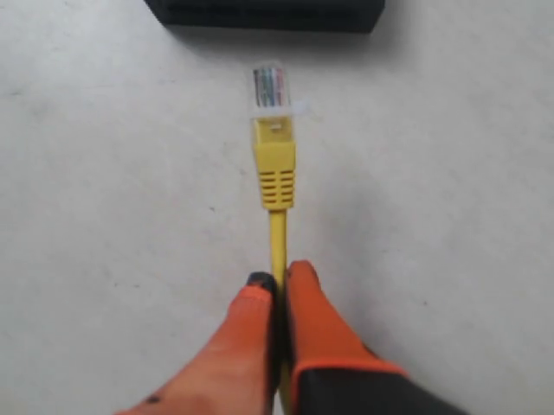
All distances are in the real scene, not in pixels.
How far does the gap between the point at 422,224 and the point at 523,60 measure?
7.4cm

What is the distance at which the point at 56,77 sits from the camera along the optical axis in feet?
0.553

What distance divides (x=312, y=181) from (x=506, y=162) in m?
0.074

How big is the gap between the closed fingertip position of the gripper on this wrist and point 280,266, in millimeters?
13

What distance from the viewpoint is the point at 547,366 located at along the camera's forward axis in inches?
6.37

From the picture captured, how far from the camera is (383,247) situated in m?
0.164

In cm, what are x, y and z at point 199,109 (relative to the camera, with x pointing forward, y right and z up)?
(16.7, -3.0, 3.2)

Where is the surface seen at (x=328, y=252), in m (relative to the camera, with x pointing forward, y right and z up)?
(0.164, 0.020, -0.024)

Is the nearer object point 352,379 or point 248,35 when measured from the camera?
point 352,379

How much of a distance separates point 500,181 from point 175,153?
0.126 meters

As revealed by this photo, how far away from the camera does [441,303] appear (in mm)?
163

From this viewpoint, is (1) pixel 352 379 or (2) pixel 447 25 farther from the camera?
(2) pixel 447 25

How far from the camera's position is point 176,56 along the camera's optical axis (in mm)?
168

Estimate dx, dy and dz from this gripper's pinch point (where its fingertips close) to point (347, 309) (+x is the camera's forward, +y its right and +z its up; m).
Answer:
(0.044, 0.026, -0.012)

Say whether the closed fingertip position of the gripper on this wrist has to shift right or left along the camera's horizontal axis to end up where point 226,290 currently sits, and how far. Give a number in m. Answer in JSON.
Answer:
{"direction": "left", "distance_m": 0.021}

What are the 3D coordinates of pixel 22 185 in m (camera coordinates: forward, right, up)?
(0.168, -0.099, 0.002)

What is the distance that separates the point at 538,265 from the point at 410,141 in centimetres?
6.7

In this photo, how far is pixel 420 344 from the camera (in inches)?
6.41

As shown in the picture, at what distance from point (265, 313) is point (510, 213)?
11.8cm

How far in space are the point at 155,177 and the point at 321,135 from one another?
6.7 centimetres

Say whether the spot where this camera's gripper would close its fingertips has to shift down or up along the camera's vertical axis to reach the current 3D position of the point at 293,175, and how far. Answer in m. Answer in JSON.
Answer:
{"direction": "up", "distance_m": 0.038}

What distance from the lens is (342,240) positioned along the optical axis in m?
0.164

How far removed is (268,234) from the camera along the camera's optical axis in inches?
6.50

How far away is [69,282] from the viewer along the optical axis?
16.6cm
